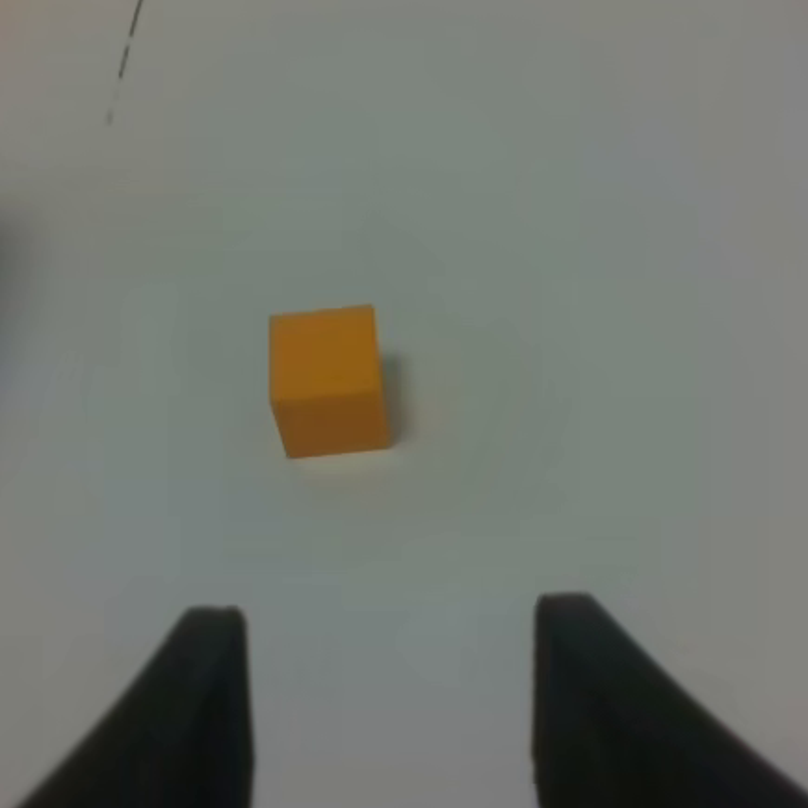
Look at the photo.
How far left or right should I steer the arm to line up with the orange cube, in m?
Left by 0.007 metres

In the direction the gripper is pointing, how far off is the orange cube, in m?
0.260 metres

